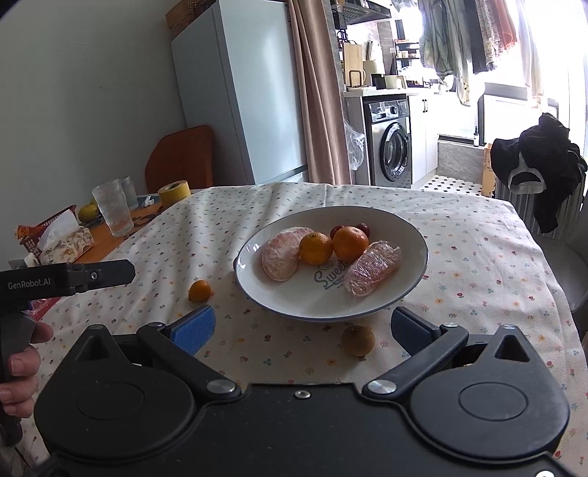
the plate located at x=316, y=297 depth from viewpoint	0.28 meters.
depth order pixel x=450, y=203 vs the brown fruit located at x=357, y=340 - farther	Pixel x=450, y=203.
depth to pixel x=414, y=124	1.95 meters.
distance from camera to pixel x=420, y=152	2.13 meters.
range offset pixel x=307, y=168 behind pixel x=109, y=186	0.84 meters.
